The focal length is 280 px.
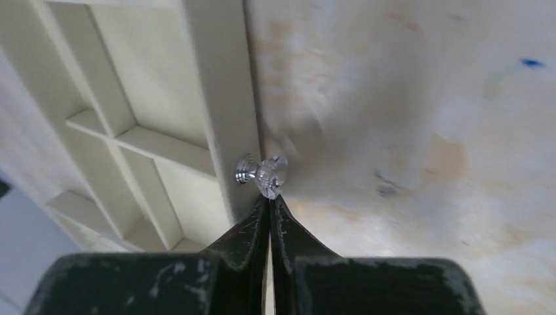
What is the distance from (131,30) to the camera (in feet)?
0.434

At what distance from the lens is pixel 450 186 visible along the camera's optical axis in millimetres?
103

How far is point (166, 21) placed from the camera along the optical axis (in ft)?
0.391

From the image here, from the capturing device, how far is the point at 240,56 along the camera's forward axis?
0.345 feet

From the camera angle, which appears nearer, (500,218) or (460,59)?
(460,59)

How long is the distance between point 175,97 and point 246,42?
0.185ft

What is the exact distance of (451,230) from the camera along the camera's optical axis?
11.3cm

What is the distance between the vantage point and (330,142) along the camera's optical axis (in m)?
0.118

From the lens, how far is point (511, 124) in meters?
0.082

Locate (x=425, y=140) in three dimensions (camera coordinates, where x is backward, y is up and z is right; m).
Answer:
(-0.097, 0.007, 0.051)

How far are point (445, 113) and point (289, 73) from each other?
5.5 cm

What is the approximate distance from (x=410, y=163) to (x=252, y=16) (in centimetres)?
7.9

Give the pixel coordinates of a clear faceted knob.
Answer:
(265,173)

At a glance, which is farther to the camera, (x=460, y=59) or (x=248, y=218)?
(x=248, y=218)

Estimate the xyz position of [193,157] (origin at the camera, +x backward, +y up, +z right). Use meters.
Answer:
(-0.146, 0.001, -0.044)

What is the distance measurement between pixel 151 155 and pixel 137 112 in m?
0.033

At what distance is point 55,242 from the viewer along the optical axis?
0.578 metres

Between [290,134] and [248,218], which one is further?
[290,134]
